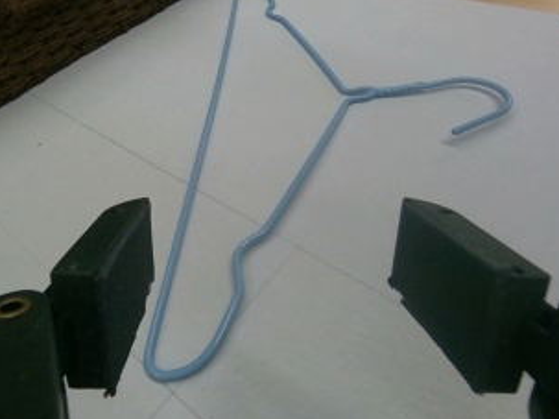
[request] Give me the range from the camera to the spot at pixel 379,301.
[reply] 7.5 inches.
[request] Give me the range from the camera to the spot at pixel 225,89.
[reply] 12.1 inches.
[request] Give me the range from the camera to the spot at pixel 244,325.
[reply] 7.3 inches.
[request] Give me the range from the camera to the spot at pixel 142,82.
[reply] 12.7 inches.
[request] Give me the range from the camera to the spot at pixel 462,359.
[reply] 3.2 inches.
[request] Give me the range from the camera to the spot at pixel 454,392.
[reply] 6.5 inches.
